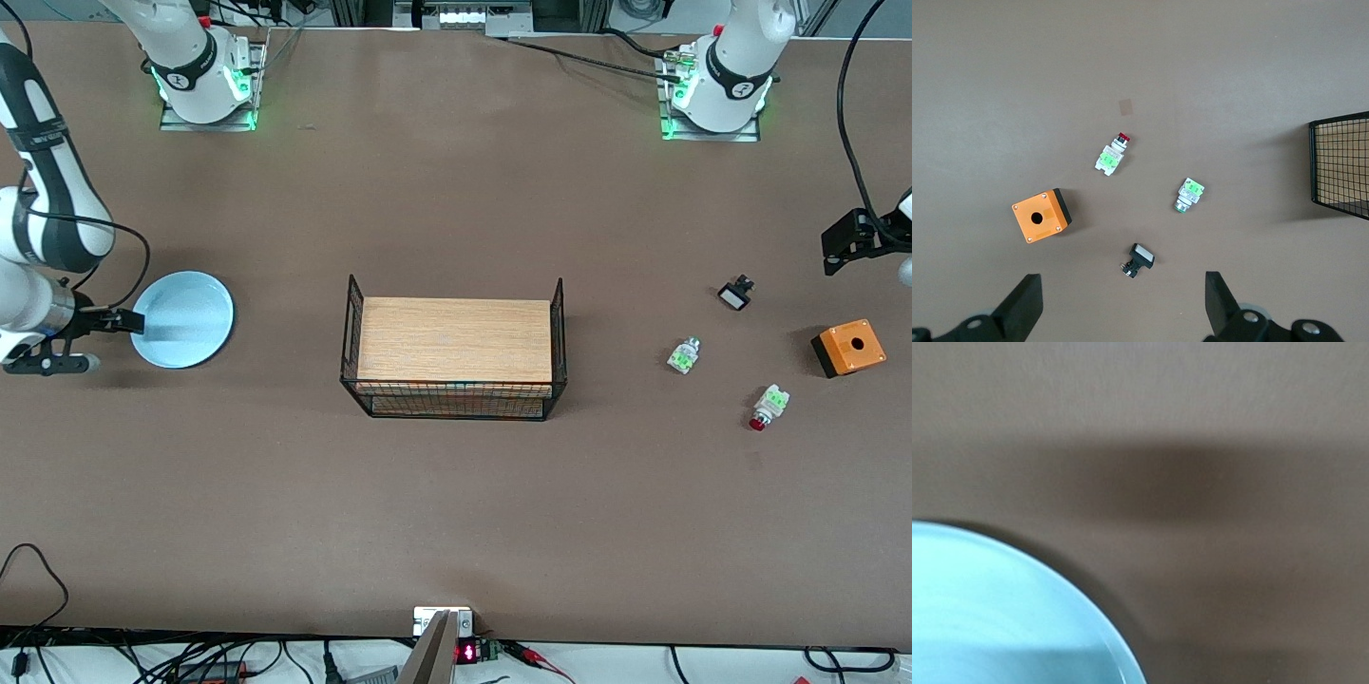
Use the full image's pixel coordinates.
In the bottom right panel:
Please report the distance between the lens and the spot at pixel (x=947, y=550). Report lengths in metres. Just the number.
0.197
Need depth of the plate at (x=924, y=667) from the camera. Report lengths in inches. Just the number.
8.2
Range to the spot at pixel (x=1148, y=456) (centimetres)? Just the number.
18.6
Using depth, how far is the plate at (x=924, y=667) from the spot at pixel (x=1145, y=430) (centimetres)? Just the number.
13.7
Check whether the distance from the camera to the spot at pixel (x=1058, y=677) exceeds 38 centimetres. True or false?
false
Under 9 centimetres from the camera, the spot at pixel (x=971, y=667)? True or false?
false
